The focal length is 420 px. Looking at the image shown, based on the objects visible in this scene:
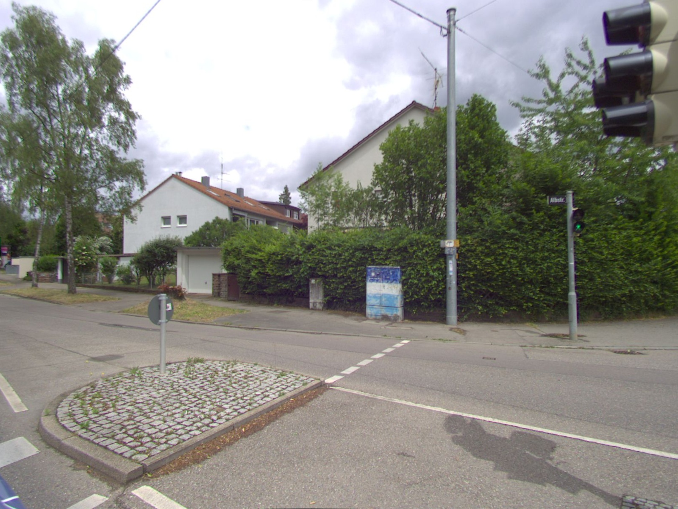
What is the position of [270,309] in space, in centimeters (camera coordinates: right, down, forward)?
(-261, 203, 1589)

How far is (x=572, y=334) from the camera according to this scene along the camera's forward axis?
36.7 feet

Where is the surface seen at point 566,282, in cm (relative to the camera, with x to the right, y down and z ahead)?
(639, 76, 1241)

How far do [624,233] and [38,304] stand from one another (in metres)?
23.3

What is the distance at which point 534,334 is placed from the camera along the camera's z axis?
1108 cm

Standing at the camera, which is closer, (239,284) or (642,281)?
(642,281)

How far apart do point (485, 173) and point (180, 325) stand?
1043 centimetres

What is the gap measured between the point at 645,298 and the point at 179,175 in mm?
37619

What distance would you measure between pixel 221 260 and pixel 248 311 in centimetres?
788

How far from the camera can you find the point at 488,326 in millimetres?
12611

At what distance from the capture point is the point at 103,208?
22.2 m

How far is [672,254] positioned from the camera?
13.0m

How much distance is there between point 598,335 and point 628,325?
7.68 feet

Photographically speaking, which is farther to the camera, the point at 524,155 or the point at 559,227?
the point at 524,155

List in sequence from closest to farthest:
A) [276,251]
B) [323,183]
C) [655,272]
[655,272], [276,251], [323,183]

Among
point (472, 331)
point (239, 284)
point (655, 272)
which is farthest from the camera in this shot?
point (239, 284)

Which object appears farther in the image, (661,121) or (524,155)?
(524,155)

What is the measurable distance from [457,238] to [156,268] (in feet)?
59.8

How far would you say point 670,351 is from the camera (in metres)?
9.05

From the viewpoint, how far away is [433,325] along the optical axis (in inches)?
510

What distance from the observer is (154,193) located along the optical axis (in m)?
40.2

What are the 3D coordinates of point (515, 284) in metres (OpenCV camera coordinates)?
(5.08, 0.85, 12.65)

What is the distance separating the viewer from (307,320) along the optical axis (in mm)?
13010
